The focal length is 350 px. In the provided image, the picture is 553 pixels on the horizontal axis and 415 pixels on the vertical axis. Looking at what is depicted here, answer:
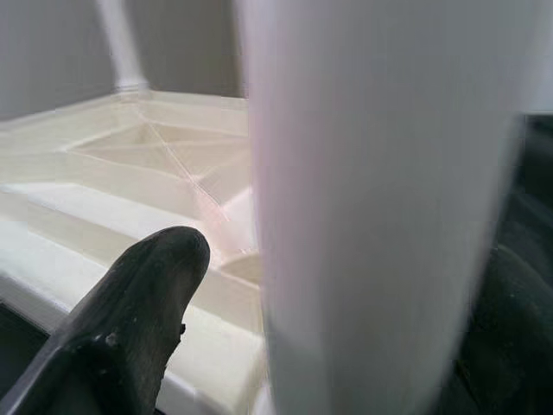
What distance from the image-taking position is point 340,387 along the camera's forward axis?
0.207ft

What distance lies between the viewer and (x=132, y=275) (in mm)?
68

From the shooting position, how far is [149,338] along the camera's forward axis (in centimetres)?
6.5

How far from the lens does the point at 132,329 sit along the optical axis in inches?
2.40

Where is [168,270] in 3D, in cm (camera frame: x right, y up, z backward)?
(-2.3, -1.4, -7.6)

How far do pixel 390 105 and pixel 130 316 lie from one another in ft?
0.18

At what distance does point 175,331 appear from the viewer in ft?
0.25

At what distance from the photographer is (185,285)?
0.277ft

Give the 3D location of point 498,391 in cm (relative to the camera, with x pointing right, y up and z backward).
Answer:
(3.9, -3.3, -6.1)

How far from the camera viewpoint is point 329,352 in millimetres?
62

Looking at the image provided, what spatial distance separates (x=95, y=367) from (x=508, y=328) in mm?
69

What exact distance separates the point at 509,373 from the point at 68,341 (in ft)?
0.24

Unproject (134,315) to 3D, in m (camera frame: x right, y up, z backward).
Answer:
(-0.025, -0.020, -0.062)

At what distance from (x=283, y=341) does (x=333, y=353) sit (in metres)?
0.01

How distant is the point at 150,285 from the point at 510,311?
0.214 ft

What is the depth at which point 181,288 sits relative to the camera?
8.2 cm

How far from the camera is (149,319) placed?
66 mm

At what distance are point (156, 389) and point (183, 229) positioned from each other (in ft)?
0.13
